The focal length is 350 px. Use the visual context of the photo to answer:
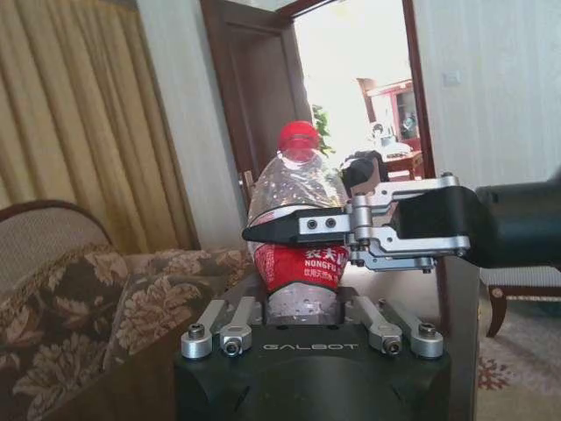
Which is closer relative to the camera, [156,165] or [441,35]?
[441,35]

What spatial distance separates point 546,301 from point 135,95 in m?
2.971

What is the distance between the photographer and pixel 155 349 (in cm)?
52.3

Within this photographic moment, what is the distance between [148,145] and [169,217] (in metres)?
0.579

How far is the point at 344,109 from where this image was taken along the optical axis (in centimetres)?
282.2

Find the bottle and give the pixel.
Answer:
(300,265)

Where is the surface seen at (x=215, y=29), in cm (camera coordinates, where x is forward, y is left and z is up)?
(196.2, 38.1, 106.0)

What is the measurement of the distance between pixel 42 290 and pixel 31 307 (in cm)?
6.2

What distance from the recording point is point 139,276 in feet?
4.035

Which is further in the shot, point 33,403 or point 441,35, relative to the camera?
point 441,35

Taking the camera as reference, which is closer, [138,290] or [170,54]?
[138,290]

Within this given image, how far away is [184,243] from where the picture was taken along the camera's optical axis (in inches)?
112.32

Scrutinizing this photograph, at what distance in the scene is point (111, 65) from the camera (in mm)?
2474

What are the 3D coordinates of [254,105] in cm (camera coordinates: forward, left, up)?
(219.0, 17.3, 69.3)

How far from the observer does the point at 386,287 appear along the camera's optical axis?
59.1 cm

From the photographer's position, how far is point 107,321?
1.332m

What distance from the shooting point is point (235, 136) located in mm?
2066

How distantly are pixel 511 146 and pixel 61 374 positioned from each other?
2.303 metres
